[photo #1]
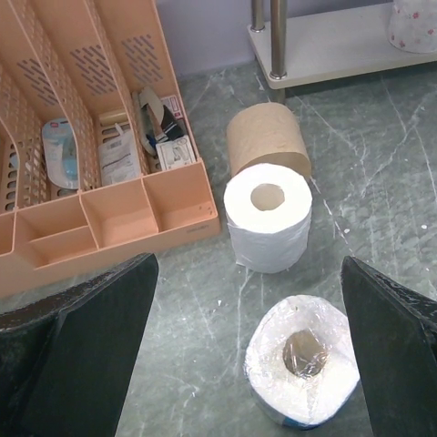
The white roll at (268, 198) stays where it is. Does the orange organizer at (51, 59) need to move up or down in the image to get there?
down
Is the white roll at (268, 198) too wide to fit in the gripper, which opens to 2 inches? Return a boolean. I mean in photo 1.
true
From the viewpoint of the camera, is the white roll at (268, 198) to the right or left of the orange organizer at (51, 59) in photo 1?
right
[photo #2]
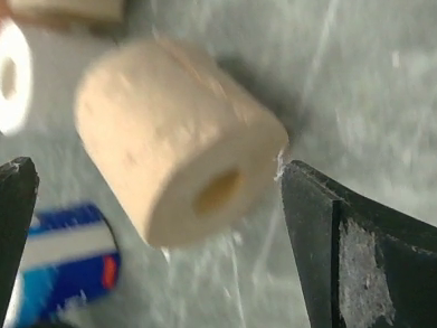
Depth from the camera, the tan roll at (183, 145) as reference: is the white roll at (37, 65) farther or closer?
farther
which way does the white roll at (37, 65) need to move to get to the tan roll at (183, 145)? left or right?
right
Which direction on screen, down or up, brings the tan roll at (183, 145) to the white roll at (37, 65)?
up
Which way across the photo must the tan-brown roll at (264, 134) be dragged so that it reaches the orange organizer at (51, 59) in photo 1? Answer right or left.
left
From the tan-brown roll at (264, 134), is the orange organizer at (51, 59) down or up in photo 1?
up
